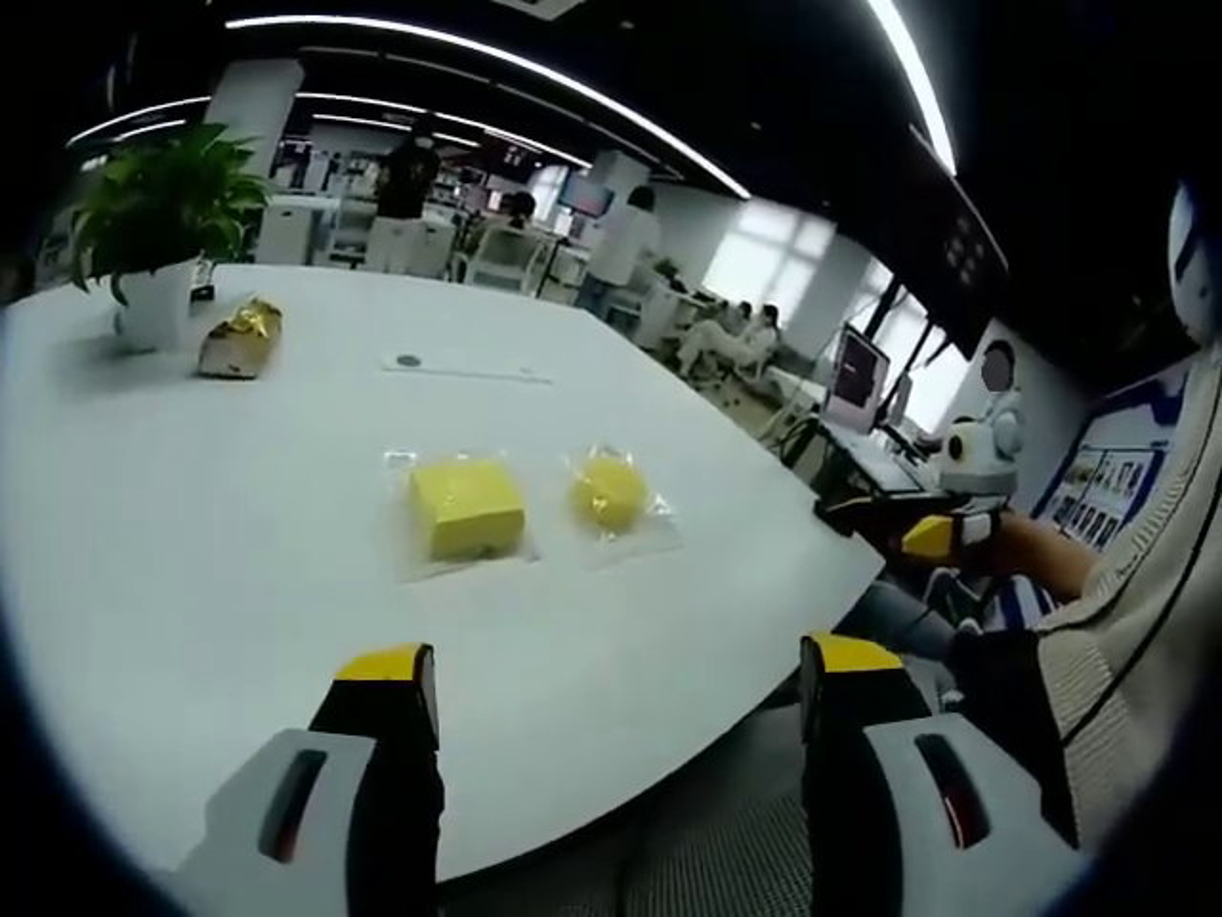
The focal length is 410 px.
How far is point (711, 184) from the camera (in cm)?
517.7
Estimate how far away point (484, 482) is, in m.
0.338
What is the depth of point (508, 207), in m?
2.565
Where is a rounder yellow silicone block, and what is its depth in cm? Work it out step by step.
Pixel: (611, 490)
Endpoints: (577, 476), (644, 510)
Span in the image = √((644 − 577)² + (510 − 476)²) = 75 px
Actual span ≈ 7.9 cm
Depth = focal length × actual span ÷ span in the image = 410 × 7.9 ÷ 75 = 43.2 cm
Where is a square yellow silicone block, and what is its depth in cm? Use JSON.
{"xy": [466, 509], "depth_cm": 30.4}
